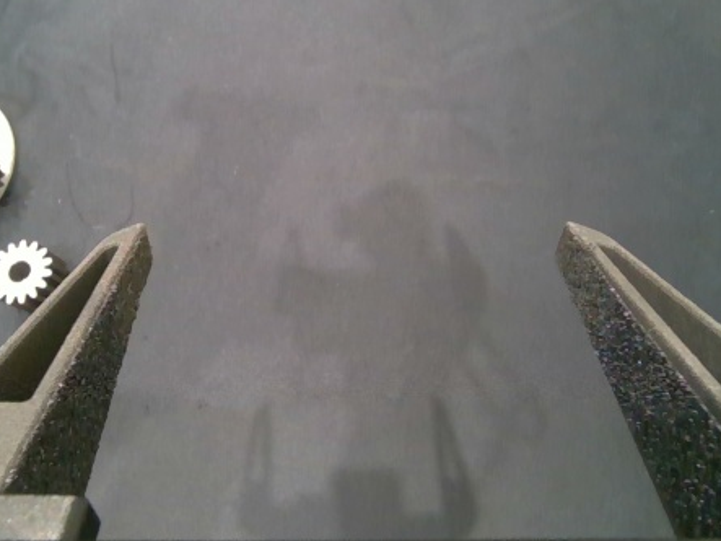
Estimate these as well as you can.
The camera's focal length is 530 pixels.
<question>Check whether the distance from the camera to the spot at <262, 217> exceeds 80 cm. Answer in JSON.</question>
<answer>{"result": false}</answer>
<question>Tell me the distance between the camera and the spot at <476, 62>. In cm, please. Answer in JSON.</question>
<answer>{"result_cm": 40.1}</answer>
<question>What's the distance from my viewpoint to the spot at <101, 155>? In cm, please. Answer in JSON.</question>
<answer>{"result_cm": 36.5}</answer>
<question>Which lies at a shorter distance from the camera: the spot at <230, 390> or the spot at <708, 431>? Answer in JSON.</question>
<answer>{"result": "spot at <708, 431>"}</answer>
